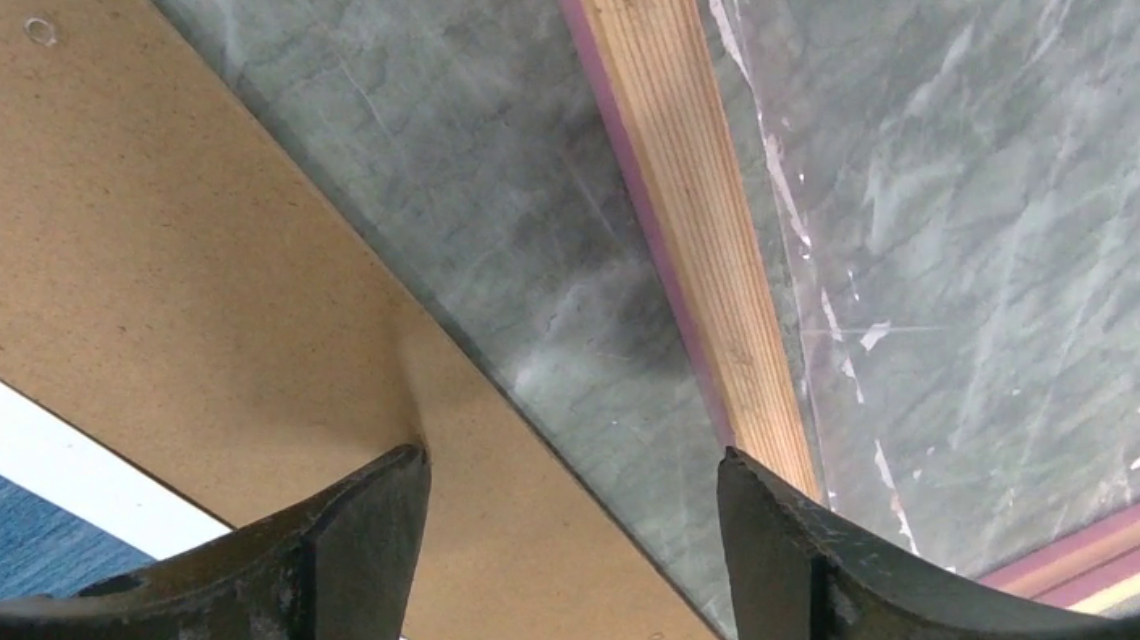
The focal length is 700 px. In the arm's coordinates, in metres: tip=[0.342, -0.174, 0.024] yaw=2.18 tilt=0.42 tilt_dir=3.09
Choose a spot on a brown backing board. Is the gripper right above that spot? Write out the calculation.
Brown backing board: pixel (149, 278)
Where the gripper would land: (554, 418)
Error right in the image ~ -0.070 m
Error up in the image ~ 0.044 m
Image right, in the arm's axes = (cos(yaw), sin(yaw)) = (cos(2.18), sin(2.18)) = (-0.572, 0.820)
Image up, in the arm's axes = (-sin(yaw), cos(yaw)) = (-0.820, -0.572)
Move = error right * image right + error up * image up = -0.070 * (-0.572, 0.820) + 0.044 * (-0.820, -0.572) = (0.004, -0.083) m
Target = tip + move = (0.342, -0.174) + (0.004, -0.083) = (0.346, -0.257) m
Distance to move = sqrt(0.004**2 + (-0.083)**2) = 0.083 m
Lined up (within 0.02 m)? 0.083 >= 0.02, so no
